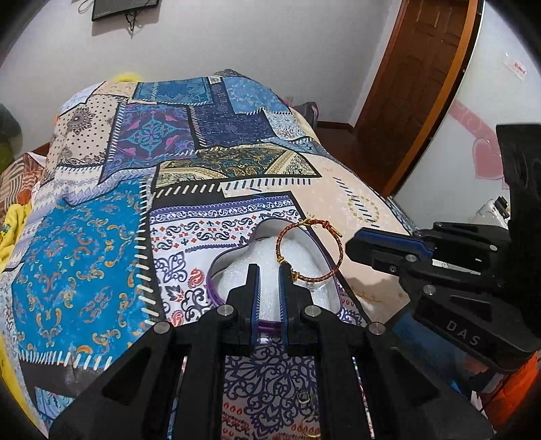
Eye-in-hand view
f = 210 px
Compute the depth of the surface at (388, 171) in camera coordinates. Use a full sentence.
The distance between the camera and the surface at (388, 171) comes out to 159.8 cm.

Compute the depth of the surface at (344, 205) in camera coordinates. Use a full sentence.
The distance between the camera and the surface at (344, 205) comes out to 27.8 cm.

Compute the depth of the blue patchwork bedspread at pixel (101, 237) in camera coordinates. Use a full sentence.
The distance between the camera and the blue patchwork bedspread at pixel (101, 237) comes out to 16.9 cm.

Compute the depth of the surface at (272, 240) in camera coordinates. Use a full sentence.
The distance between the camera and the surface at (272, 240) comes out to 18.0 cm.

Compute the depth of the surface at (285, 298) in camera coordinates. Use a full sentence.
The distance between the camera and the surface at (285, 298) comes out to 8.9 cm.

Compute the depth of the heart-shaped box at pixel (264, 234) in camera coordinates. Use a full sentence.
The distance between the camera and the heart-shaped box at pixel (264, 234) comes out to 18.1 cm.

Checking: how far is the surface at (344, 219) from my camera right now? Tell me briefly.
The depth of the surface at (344, 219) is 25.9 cm.

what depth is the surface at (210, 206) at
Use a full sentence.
The camera is separated from the surface at (210, 206) by 21.5 cm.

